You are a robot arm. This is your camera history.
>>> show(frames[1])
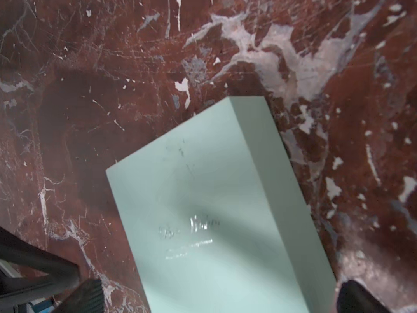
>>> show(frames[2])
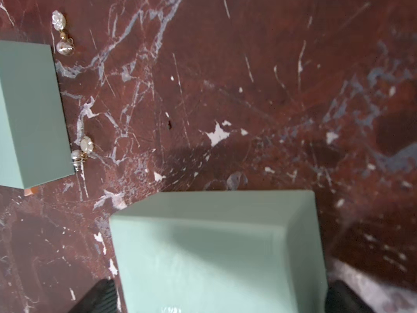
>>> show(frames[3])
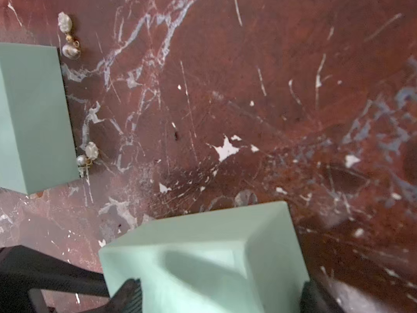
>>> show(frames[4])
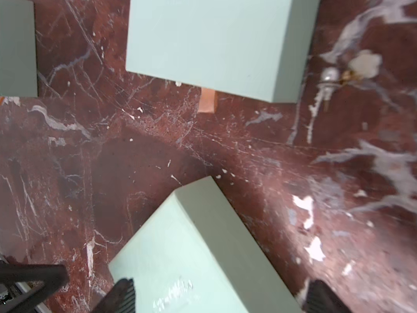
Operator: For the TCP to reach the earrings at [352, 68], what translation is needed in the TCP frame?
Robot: That's 6.0 cm to the right, 6.2 cm up and 5.9 cm forward.
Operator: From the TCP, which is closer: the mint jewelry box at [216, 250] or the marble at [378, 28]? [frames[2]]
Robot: My pick is the mint jewelry box.
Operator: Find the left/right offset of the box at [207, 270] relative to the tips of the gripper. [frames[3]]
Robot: 0.4 cm to the left, roughly.
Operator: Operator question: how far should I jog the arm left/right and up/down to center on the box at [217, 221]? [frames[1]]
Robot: Translate 0.1 cm to the left and 0.8 cm up.
